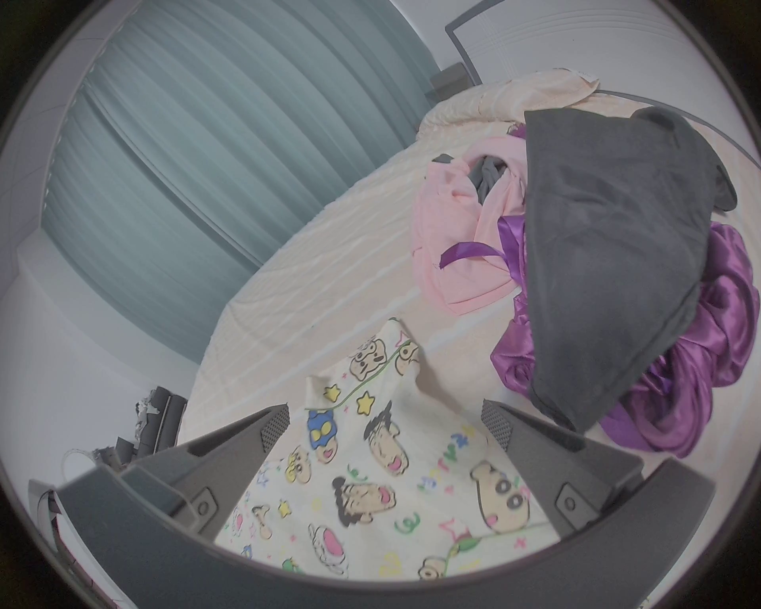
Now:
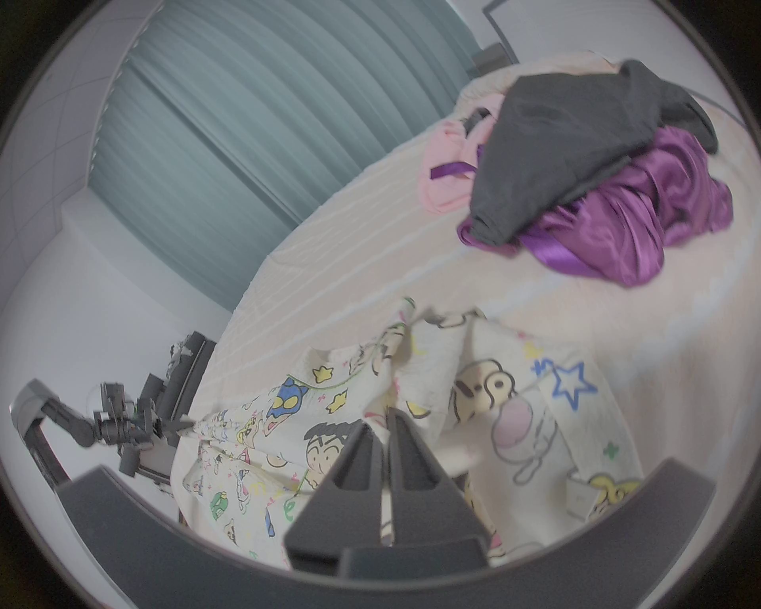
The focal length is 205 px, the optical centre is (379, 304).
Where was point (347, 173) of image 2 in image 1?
[306, 209]
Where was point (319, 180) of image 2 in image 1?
[276, 218]
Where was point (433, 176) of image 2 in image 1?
[443, 264]
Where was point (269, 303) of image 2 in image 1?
[236, 390]
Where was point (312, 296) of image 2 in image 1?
[291, 410]
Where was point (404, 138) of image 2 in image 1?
[364, 169]
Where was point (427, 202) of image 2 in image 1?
[433, 293]
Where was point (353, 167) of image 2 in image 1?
[312, 202]
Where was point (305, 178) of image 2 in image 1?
[262, 216]
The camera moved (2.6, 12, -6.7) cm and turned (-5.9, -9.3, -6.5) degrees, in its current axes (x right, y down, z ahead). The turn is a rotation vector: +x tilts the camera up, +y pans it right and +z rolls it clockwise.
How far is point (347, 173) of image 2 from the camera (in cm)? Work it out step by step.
In image 1: (306, 209)
Lens distortion: too large to triangulate
Estimated depth ≈ 122.4 cm
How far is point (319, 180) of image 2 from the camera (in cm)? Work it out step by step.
In image 1: (276, 218)
Lens distortion: too large to triangulate
Estimated depth ≈ 124.8 cm
